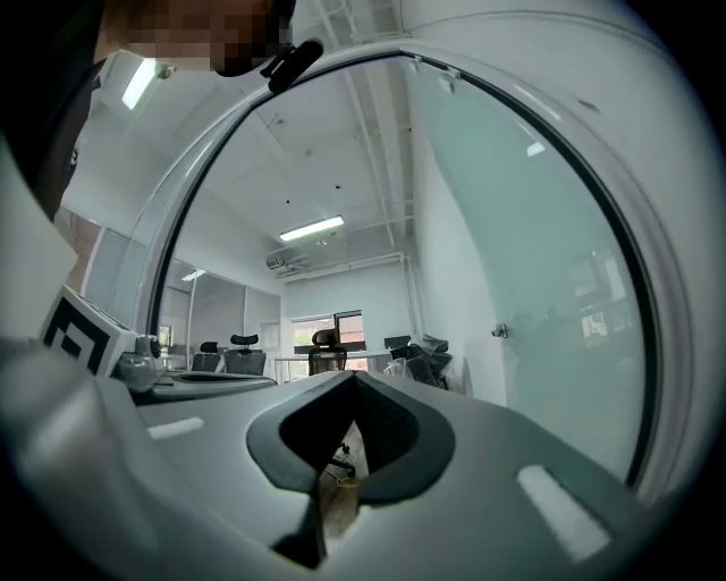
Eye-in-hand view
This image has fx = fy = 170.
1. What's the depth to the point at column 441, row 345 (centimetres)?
181.2
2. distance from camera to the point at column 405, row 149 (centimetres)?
225.0
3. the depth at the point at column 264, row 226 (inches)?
152.3
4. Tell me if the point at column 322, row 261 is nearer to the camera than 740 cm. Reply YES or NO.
YES
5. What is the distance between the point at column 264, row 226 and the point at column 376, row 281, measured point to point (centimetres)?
321.3
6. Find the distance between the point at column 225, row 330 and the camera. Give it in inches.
121.3
